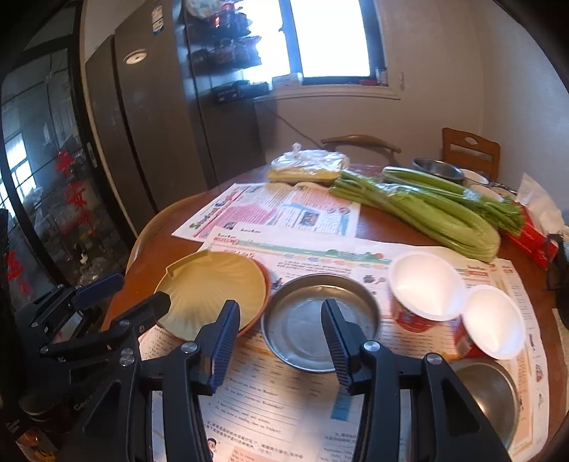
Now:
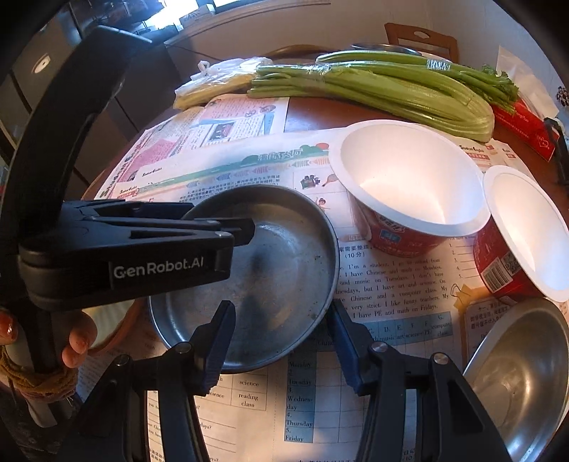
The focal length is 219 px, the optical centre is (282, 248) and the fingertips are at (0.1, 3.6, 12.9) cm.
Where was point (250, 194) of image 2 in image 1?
[335, 282]
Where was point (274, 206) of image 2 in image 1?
[348, 292]
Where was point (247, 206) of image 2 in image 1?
[332, 288]
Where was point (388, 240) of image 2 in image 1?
[405, 320]
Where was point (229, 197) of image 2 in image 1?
[321, 280]
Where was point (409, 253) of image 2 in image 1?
[415, 329]
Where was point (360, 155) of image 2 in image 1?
[402, 271]
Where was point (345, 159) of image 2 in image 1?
[394, 273]
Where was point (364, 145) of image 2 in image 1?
[405, 266]
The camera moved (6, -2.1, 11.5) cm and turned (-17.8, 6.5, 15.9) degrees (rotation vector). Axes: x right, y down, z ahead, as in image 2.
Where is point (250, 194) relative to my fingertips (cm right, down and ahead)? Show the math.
Same point in image 1: (335, 282)
Lens distortion: small
Without the rotation = (335, 282) rotated by (17.8, -6.5, -15.9) degrees = (308, 202)
Parallax in x = 308 - 250 = 58 px
Pixels from centre = 308 - 282 = 26 px
Depth = (focal length * move right - pixels from centre * move ahead) / parallax = (219 * 6 - 26 * 11.5) / 58 = (1314 - 299) / 58 = 1015 / 58 = 17.5 cm
Right of the camera = (x - centre x) * depth / focal length = (250 - 282) * 17.5 / 219 = -2.6 cm
Down from the camera = (y - centre y) * depth / focal length = (194 - 248) * 17.5 / 219 = -4.3 cm
Offset = (right, down, depth) - fingertips = (-2.6, -4.3, 17.5) - (0.1, 3.6, 12.9) = (-2.7, -7.9, 4.6) cm
Would the fingertips close on that exact spot? no
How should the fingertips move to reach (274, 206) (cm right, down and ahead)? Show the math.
Same point in image 1: (348, 292)
Lens distortion: too large to triangulate
Depth by eye: about 16.4 cm
Right of the camera = (x - centre x) * depth / focal length = (274 - 282) * 16.4 / 219 = -0.6 cm
Down from the camera = (y - centre y) * depth / focal length = (206 - 248) * 16.4 / 219 = -3.1 cm
Offset = (right, down, depth) - fingertips = (-0.6, -3.1, 16.4) - (0.1, 3.6, 12.9) = (-0.7, -6.7, 3.5) cm
Would the fingertips close on that exact spot? no
